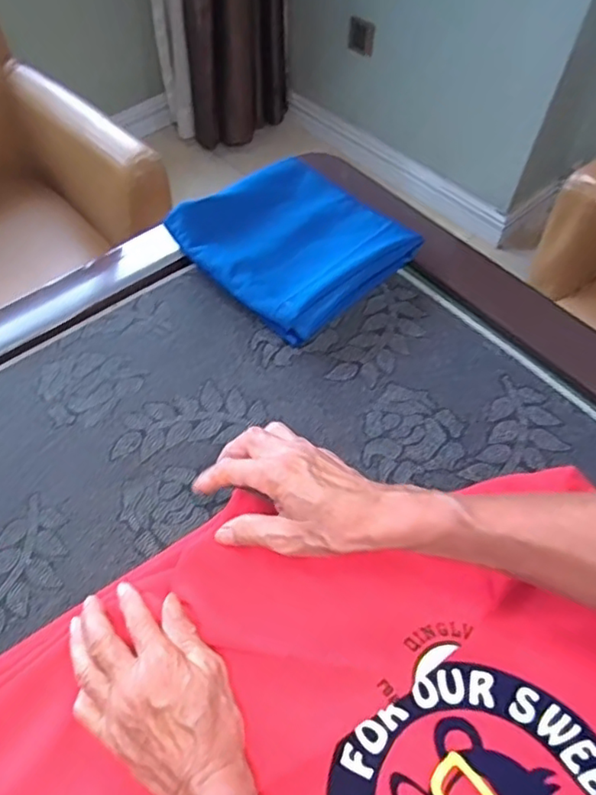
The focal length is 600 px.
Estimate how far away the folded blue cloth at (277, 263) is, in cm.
67.1
